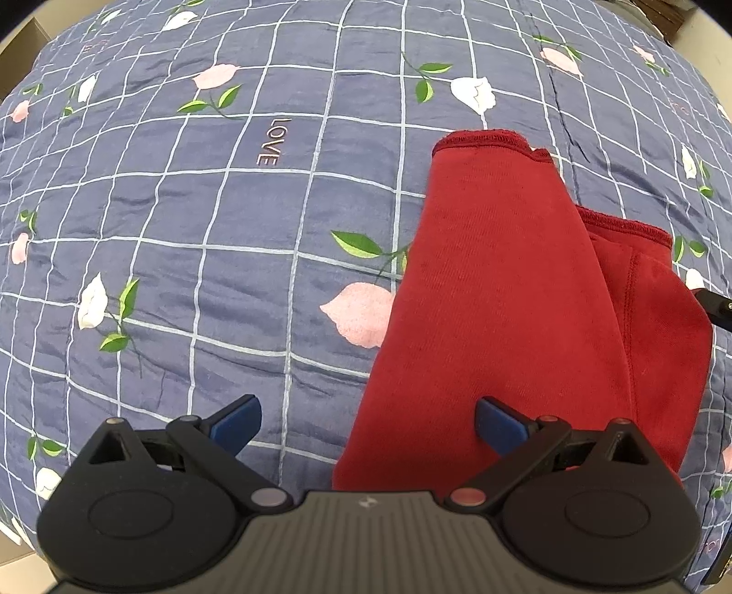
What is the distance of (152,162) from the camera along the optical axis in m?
0.239

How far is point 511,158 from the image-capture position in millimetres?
170

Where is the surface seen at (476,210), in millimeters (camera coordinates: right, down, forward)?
(56, -56, 167)

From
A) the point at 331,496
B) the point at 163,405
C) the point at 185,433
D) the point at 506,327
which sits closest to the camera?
the point at 331,496

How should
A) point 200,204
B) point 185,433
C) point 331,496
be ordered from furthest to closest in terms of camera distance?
1. point 200,204
2. point 185,433
3. point 331,496

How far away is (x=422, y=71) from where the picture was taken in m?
0.248

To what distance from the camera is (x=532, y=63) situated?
0.246 metres

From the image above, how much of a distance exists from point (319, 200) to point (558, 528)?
0.746ft

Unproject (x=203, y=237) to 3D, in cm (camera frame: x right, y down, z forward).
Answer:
(-12.0, -5.8, 22.1)

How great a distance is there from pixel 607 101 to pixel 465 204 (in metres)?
0.278

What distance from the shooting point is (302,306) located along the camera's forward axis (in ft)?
0.697

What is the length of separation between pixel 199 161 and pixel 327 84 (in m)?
0.132

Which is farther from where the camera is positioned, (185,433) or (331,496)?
(185,433)

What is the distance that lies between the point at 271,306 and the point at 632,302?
9.54 inches

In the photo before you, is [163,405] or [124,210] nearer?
[163,405]

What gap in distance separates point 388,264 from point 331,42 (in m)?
0.247

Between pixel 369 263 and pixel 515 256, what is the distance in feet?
0.303

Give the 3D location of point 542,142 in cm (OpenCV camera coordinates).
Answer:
(15.0, -15.1, 23.7)

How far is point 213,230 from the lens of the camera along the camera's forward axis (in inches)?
8.73

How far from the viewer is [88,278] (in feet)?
0.718

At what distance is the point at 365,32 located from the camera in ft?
0.829

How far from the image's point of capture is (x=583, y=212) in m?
0.199

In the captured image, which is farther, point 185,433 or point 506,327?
point 506,327
